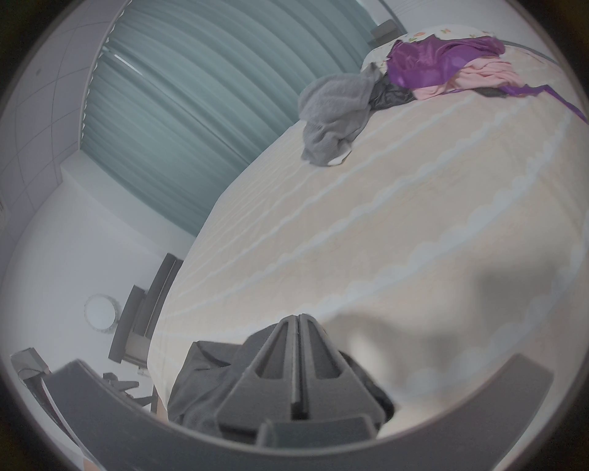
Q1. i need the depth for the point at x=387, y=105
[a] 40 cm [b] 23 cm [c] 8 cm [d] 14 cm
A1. b

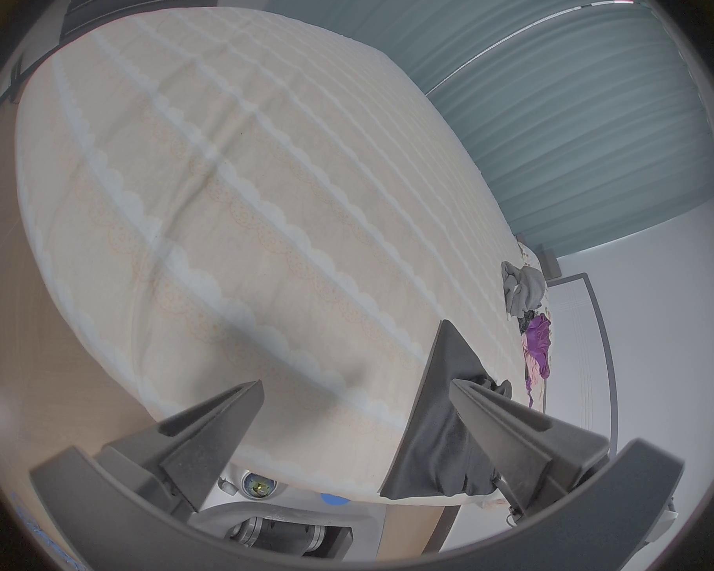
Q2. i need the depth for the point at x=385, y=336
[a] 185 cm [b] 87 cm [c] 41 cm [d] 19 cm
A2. d

